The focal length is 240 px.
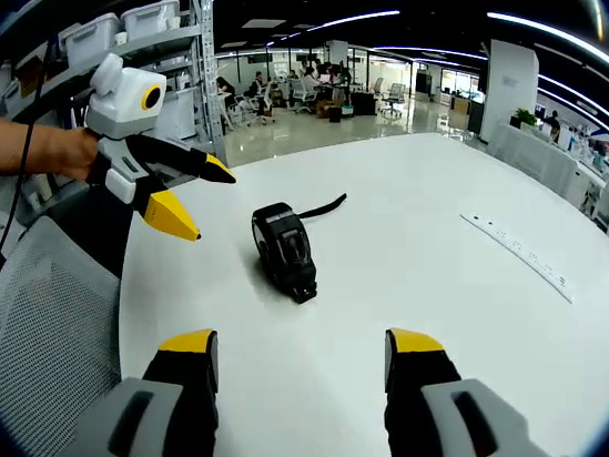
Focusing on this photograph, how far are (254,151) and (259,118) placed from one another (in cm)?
178.3

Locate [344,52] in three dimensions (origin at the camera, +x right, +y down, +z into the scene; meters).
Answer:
(1.045, -4.546, 4.784)

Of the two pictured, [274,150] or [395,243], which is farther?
[274,150]

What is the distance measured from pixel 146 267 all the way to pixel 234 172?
1.083 ft

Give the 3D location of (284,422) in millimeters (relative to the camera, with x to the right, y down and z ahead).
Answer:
(-17, 164, 148)

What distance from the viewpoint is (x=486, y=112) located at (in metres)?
3.310

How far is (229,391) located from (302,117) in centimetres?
508.4

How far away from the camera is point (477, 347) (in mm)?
180

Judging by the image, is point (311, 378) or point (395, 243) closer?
point (311, 378)

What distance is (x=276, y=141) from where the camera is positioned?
321.8 cm

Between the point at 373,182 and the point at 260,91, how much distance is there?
501.0 centimetres

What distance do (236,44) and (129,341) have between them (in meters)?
6.628

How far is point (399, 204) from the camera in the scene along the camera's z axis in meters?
0.409

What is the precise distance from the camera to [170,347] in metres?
0.077

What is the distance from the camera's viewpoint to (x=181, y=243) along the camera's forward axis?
340 millimetres

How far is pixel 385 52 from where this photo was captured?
4707 mm

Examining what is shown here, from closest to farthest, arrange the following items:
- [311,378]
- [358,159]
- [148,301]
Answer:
[311,378], [148,301], [358,159]

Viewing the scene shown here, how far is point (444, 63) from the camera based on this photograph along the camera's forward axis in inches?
169.66

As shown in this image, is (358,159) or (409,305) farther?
(358,159)

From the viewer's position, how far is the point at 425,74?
461.4cm

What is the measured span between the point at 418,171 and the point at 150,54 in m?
1.311

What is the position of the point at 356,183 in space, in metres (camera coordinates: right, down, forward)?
(0.109, -0.094, 0.478)

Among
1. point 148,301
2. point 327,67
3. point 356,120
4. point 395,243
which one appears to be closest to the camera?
point 148,301
